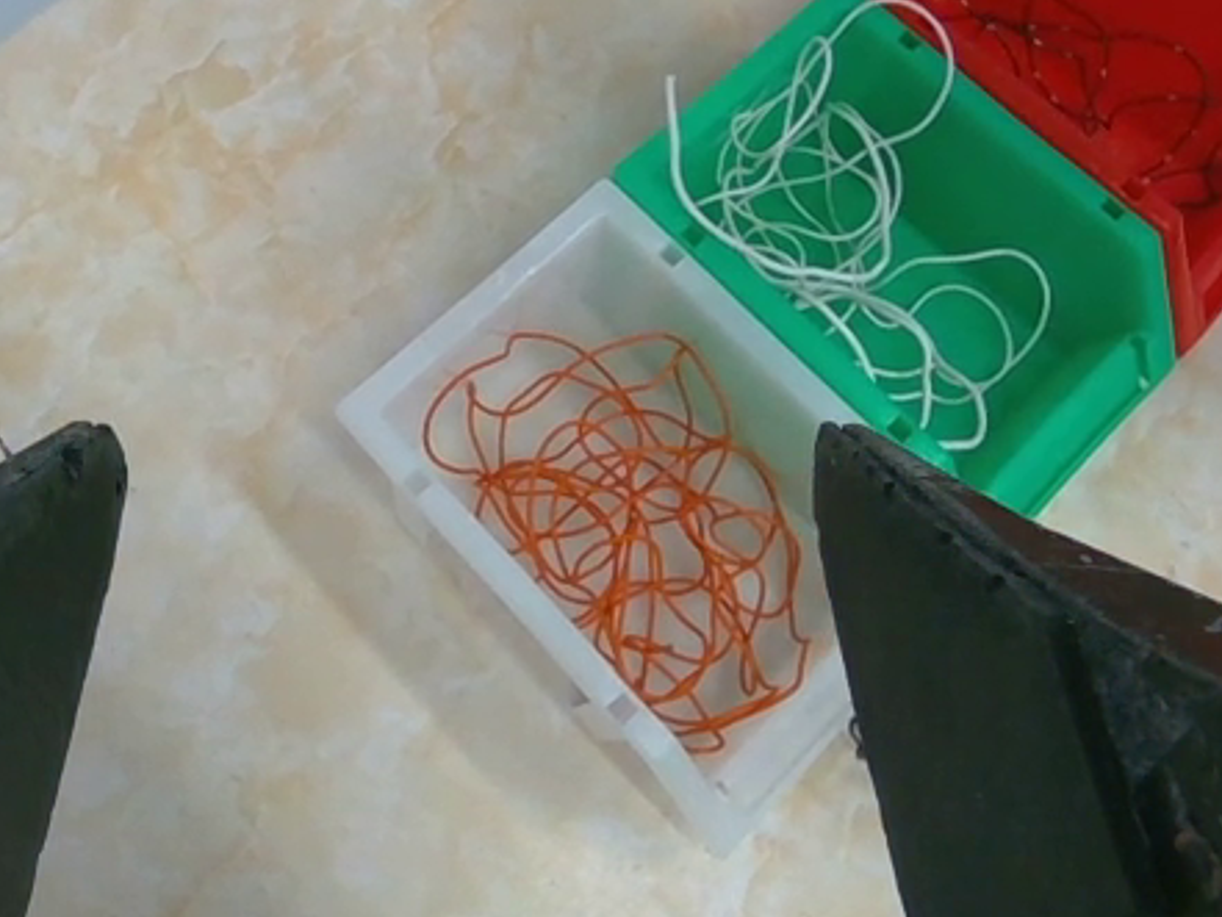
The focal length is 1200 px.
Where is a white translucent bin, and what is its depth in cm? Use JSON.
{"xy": [602, 281], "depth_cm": 42.4}
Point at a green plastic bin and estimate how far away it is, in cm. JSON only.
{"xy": [1001, 192], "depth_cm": 42.8}
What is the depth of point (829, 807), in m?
0.406
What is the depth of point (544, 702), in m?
0.417
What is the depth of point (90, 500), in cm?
13.7
